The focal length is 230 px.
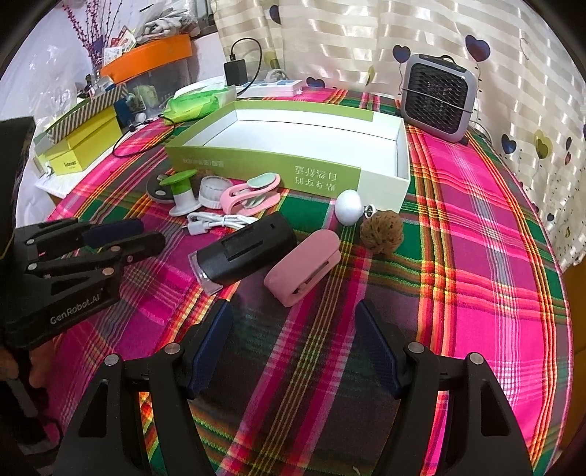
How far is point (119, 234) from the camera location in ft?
0.482

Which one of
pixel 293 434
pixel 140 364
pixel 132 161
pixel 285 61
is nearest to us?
pixel 140 364

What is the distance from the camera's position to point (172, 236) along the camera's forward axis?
16.7cm

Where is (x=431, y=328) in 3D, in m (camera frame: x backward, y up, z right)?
(-0.110, -0.050, 0.084)

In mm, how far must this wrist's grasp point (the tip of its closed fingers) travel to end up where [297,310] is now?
4

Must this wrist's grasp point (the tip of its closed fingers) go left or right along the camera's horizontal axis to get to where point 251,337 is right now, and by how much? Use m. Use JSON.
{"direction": "left", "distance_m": 0.023}

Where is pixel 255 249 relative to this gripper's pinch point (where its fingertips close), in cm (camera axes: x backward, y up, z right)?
(-0.3, 3.4, -2.3)

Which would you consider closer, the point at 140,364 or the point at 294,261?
the point at 140,364

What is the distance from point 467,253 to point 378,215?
0.090 m

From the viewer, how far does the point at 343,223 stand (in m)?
0.157

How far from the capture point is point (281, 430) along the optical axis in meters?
0.084

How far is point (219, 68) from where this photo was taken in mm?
476

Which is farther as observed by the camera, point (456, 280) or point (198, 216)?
point (198, 216)

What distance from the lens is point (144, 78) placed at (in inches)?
14.11

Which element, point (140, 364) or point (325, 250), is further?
point (325, 250)

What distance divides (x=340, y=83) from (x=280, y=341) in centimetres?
55.5

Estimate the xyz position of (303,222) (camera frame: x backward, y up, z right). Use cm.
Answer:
(-16.8, 1.7, 0.9)

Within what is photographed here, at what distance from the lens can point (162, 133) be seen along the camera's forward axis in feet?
1.073

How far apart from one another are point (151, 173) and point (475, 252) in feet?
1.182

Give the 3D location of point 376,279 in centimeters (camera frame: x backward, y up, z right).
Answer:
(-13.4, -2.2, 5.3)

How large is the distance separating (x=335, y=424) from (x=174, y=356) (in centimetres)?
8.3

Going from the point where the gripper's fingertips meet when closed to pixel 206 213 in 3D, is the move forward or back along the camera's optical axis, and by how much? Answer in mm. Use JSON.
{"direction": "forward", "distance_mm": 33}

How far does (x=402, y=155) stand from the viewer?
191 millimetres

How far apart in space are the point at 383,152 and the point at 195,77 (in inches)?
24.97

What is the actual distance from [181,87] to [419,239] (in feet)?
2.303

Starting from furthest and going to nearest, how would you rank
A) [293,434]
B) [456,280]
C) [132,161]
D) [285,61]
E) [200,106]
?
[285,61]
[200,106]
[132,161]
[456,280]
[293,434]

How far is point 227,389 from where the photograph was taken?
0.098 m
